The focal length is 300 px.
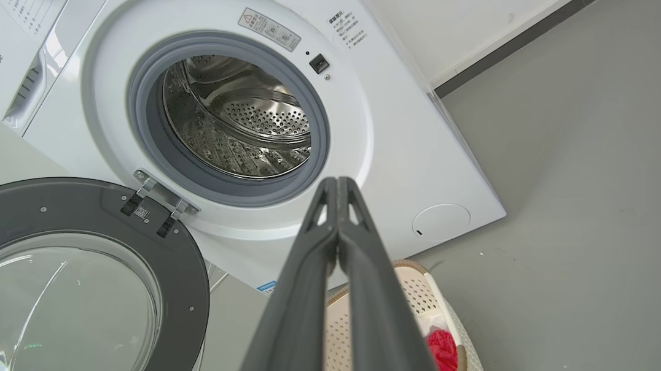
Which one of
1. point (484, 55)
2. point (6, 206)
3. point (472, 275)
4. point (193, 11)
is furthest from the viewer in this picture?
point (484, 55)

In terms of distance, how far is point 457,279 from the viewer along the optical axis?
24.82 inches

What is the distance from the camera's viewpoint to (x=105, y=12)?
39.1 cm

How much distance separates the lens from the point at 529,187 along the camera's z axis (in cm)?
64.3

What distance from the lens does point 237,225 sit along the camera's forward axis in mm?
676

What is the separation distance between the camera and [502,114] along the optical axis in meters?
0.826

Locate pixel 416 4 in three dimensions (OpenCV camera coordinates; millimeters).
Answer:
(256, -546, 881)

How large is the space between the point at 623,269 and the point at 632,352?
0.403ft

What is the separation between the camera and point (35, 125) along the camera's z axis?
1.689 feet

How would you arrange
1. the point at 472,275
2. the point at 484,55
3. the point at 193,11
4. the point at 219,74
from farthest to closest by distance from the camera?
the point at 484,55, the point at 219,74, the point at 472,275, the point at 193,11

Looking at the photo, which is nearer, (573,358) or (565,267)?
(573,358)

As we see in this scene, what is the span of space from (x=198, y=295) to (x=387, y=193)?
425 mm

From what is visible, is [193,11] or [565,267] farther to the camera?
[565,267]

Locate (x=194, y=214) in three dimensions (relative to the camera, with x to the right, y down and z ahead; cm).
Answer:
(-29.4, 6.2, 65.6)

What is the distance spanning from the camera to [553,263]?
52.7 cm

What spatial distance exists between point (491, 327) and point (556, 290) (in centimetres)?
12.4

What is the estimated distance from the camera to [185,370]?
0.581 metres

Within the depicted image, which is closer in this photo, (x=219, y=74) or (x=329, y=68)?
(x=329, y=68)

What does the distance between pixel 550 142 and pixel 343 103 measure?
0.518 meters

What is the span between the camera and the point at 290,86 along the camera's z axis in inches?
18.03

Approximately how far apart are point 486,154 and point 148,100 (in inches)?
30.03

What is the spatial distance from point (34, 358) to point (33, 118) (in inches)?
15.41

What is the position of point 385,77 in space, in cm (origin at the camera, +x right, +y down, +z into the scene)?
(7.7, -15.4, 42.6)
